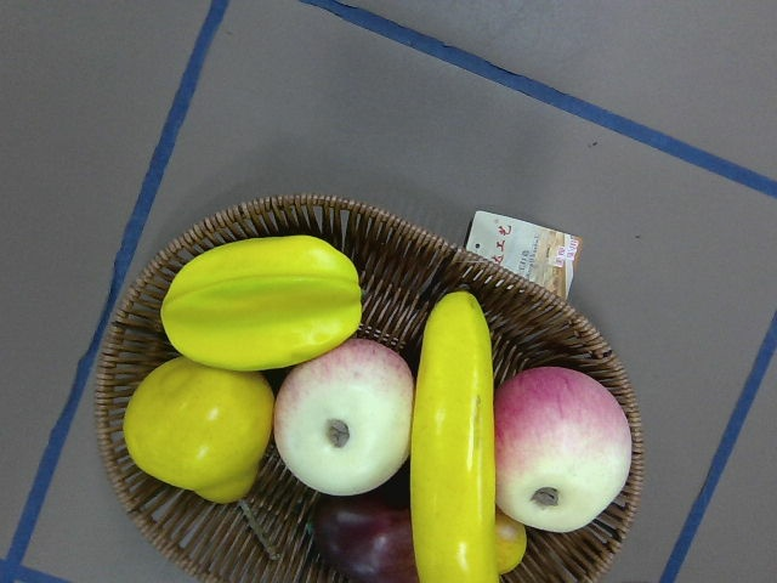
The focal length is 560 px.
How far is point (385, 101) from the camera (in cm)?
34.2
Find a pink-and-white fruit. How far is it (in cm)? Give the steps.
Location: (560, 424)
Endpoints: (561, 368), (565, 530)
Size in pixels = sqrt((565 - 561)^2 + (530 - 368)^2) = 162 px
True size: about 8.2 cm
Distance = focal length * true size / size in pixels = 560 * 8.2 / 162 = 28.3 cm
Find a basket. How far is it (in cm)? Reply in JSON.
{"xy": [408, 266], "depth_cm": 32.4}
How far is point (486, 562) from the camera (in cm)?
25.4
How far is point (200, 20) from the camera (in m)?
0.333
